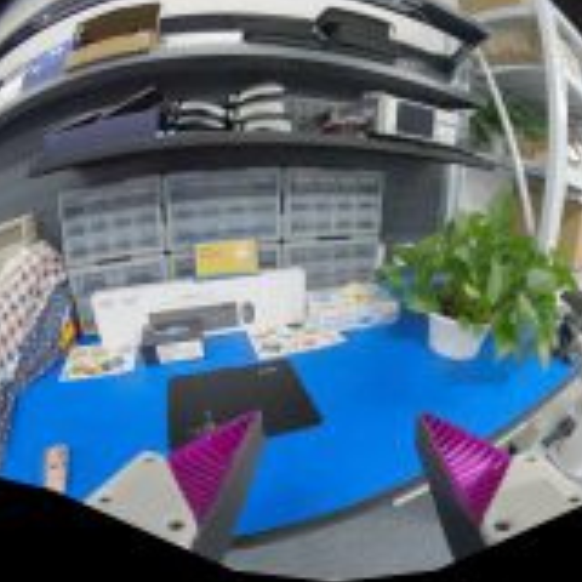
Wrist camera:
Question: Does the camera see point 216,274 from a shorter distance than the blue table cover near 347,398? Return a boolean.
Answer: False

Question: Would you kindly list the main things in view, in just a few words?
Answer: Leafy plant, black mat, boxes, drawers, shelves, gripper jaws

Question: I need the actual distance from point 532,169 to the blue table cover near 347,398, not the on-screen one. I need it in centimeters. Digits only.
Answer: 93.1

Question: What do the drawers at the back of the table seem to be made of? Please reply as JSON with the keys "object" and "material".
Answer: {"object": "drawers", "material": "clear plastic"}

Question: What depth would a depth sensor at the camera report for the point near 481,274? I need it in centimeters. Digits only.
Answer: 54.0

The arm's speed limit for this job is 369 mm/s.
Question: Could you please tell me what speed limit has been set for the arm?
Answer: The arm's speed limit is set to 369 mm/s.

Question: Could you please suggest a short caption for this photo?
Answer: Gripper over a tidy blue workbench

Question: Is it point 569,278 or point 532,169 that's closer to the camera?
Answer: point 569,278

